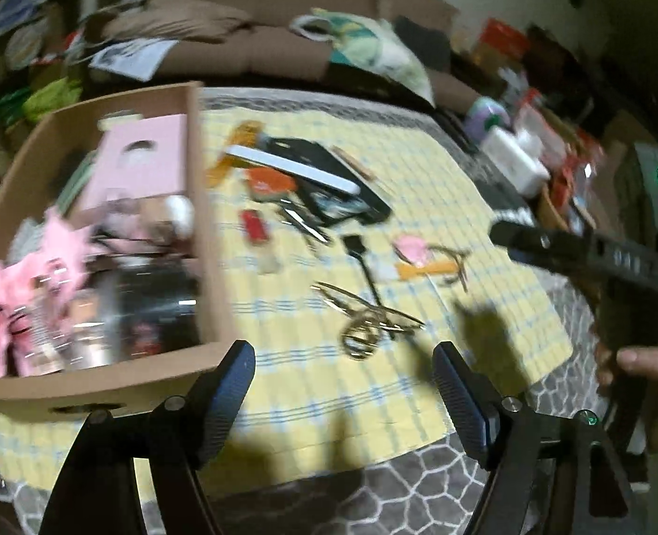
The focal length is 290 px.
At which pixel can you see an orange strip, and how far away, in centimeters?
(427, 270), 33.4 centimeters

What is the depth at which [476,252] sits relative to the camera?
38.7 cm

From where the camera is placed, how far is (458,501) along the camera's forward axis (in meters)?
0.181

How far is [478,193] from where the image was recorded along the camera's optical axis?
0.499 metres

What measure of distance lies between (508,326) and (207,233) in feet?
1.169

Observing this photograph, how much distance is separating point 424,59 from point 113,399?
1.798 meters

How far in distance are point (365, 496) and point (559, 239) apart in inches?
8.93

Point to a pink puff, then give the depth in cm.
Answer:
(413, 247), 34.9 cm

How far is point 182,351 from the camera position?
0.130 meters

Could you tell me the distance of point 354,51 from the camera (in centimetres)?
82.0

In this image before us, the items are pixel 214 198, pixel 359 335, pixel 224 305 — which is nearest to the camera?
pixel 224 305

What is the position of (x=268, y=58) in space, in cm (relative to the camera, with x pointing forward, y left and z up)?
(82.2, 22.6, 74.2)

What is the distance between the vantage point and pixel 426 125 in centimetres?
64.3

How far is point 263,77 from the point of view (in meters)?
0.865

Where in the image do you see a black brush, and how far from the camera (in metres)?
(361,261), 0.316 metres

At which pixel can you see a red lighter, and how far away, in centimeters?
(254, 225), 29.3 centimeters

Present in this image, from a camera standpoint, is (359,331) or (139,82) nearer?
(359,331)

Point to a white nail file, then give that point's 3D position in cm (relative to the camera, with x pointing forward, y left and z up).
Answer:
(293, 170), at (33.6, 4.3, 11.8)

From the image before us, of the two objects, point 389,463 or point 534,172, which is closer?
point 389,463

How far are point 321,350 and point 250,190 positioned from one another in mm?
194

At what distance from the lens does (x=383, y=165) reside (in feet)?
1.476

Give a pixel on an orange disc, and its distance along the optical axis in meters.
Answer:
[270,184], 0.322 meters

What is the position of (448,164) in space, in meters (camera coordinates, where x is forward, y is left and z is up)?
(0.525, -0.239, 0.208)
